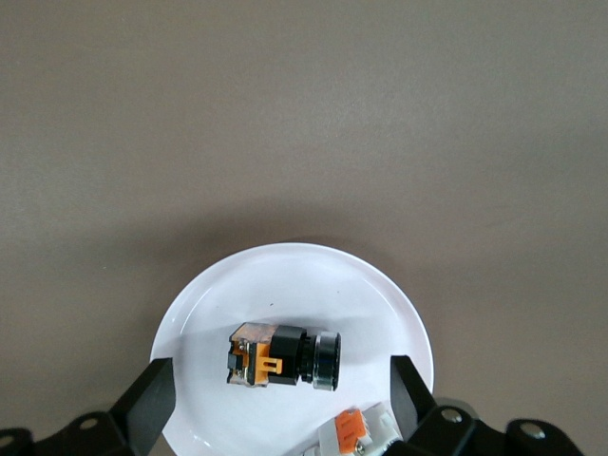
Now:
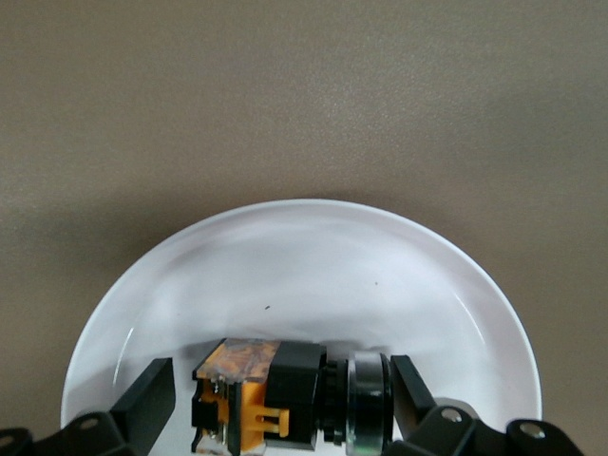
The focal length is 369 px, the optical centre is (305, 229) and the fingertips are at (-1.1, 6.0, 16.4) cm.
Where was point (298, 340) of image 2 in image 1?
[289, 324]
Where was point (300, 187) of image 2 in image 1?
[293, 233]
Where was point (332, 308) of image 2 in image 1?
[311, 305]
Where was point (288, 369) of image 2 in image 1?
[282, 338]
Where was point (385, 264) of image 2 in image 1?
[343, 280]
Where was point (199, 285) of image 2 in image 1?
[231, 290]
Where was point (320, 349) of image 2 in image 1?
[302, 330]
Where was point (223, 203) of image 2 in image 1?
[246, 241]
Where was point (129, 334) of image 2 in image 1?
[188, 317]
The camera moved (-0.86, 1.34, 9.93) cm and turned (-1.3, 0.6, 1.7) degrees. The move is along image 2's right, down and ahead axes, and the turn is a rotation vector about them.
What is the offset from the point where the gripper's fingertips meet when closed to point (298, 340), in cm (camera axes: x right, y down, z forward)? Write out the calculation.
Same point in image 1: (289, 324)
Lens distortion: small
With the camera's turn undone = (289, 324) rotated by (1.3, -0.6, -1.7) degrees = (288, 316)
Parallax in y = 316 - 340 = -24 px
Pixels from centre = 316 - 229 = 87 px
Depth = (focal length * move down - pixels from centre * move ahead) / parallax = (369 * 1.34 - 87 * 9.93) / (-24) = (494.46 - 863.91) / (-24) = -369.45 / (-24) = 15.4 cm
Right of the camera = (x - centre x) * depth / focal length = (298 - 305) * 15.4 / 369 = -0.3 cm
Down from the camera = (y - centre y) * depth / focal length = (340 - 229) * 15.4 / 369 = 4.6 cm
From the fingertips = (right, down, depth) - fingertips = (-0.3, 4.6, 15.4) - (-1.1, 6.0, 16.4) = (0.8, -1.4, -1.0) cm
If I closed now, would that point be between the fingertips? maybe
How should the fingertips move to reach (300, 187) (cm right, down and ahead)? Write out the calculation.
Same point in image 1: (293, 233)
Lens distortion: small
With the camera's turn undone = (293, 233) rotated by (1.3, -0.6, -1.7) degrees = (289, 225)
Parallax in y = 225 - 187 = 38 px
Pixels from centre = 225 - 229 = -4 px
Depth = (focal length * move down - pixels from centre * move ahead) / parallax = (369 * 1.34 - (-4) * 9.93) / 38 = (494.46 - (-39.72)) / 38 = 534.18 / 38 = 14.1 cm
Right of the camera = (x - centre x) * depth / focal length = (300 - 305) * 14.1 / 369 = -0.2 cm
Down from the camera = (y - centre y) * depth / focal length = (187 - 229) * 14.1 / 369 = -1.6 cm
From the fingertips = (right, down, depth) - fingertips = (-0.2, -1.6, 14.1) - (-1.1, 6.0, 16.4) = (0.9, -7.6, -2.3) cm
If I closed now, would that point be between the fingertips? no
